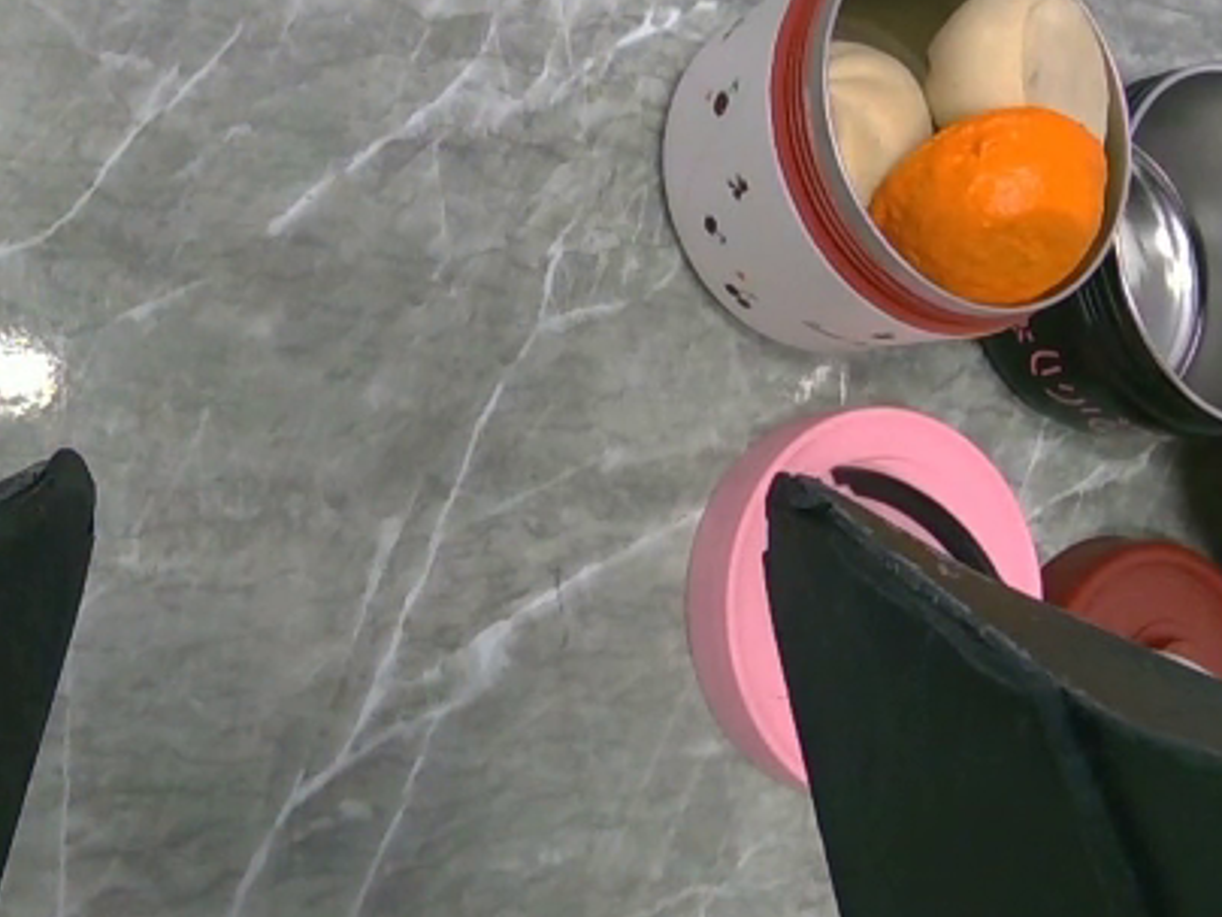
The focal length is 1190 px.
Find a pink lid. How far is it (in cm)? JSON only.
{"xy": [893, 443], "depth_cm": 36.8}
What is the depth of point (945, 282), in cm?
31.2
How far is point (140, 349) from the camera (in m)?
0.305
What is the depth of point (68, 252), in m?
0.301
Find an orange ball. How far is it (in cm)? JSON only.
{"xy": [996, 207], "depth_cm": 29.7}
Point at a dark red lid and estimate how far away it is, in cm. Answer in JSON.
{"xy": [1156, 594], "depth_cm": 40.9}
